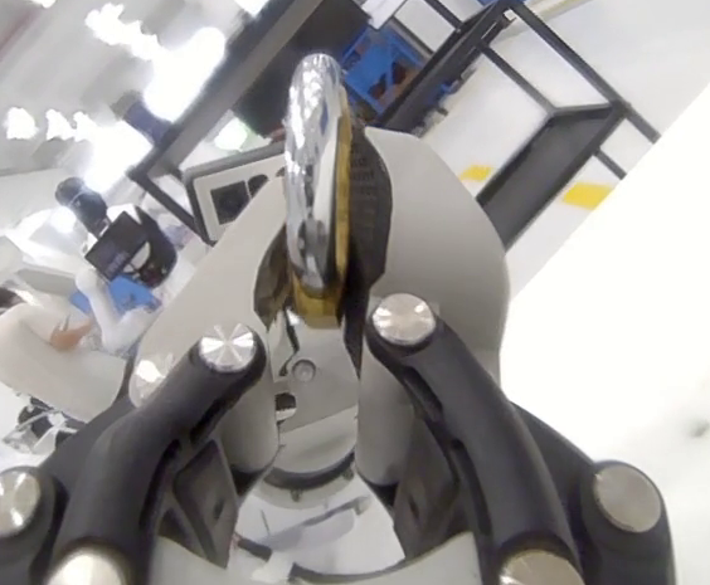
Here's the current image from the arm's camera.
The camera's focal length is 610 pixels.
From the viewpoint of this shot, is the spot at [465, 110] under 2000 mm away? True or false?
False.
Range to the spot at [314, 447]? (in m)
0.240 m.
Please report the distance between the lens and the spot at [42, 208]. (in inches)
228.1 in.
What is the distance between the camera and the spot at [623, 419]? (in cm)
41.0 cm.
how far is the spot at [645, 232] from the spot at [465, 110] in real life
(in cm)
358.5 cm.
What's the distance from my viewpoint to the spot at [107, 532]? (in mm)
70 mm.
